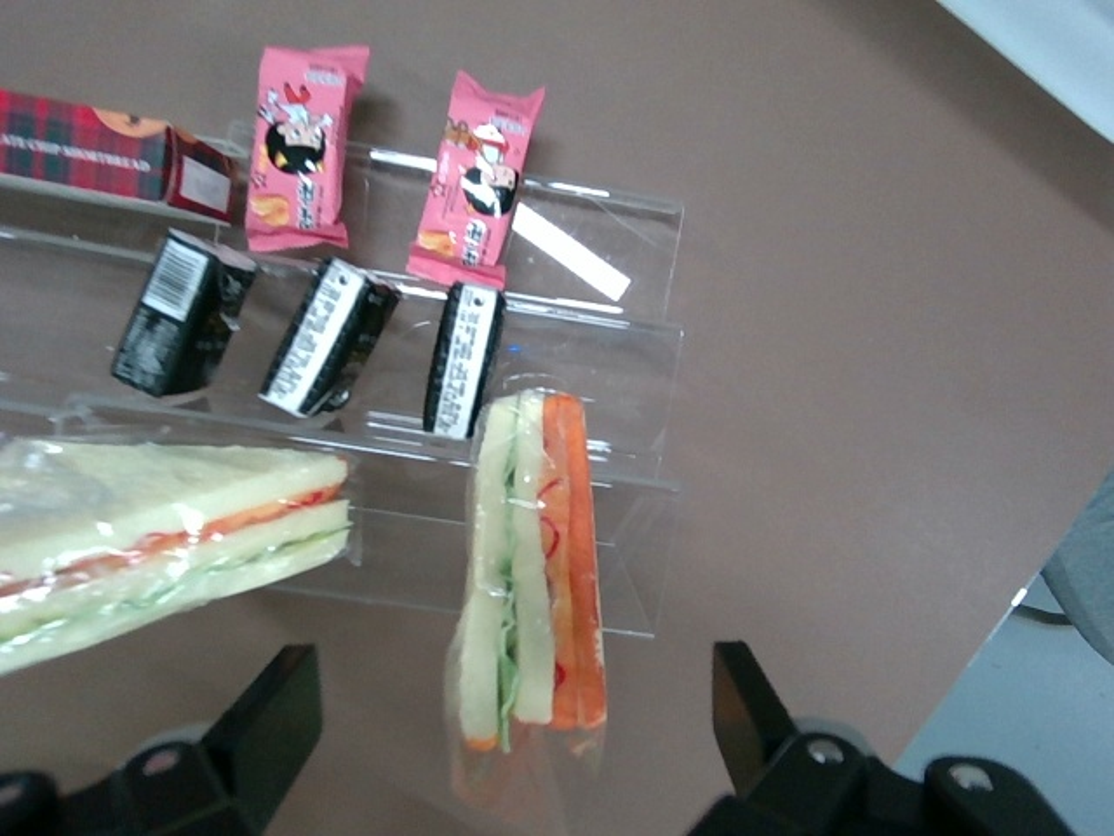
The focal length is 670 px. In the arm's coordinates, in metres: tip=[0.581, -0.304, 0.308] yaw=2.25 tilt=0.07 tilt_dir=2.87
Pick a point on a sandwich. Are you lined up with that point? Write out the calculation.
Sandwich: pixel (533, 575)
Spot straight below the gripper: (525, 530)
Error right in the image ≈ 0.003 m
Error up in the image ≈ -0.014 m
Image right, in the arm's axes = (cos(yaw), sin(yaw)) = (cos(2.25), sin(2.25)) = (-0.628, 0.778)
Image up, in the arm's axes = (-sin(yaw), cos(yaw)) = (-0.778, -0.628)
Move = error right × image right + error up × image up = 0.003 × (-0.628, 0.778) + (-0.014) × (-0.778, -0.628) = (0.009, 0.011) m
Target = tip + move = (0.581, -0.304) + (0.009, 0.011) = (0.590, -0.293) m
Distance to move = √(0.009² + 0.011²) = 0.014 m
Lined up (within 0.02 m)? 0.014 < 0.02, so yes
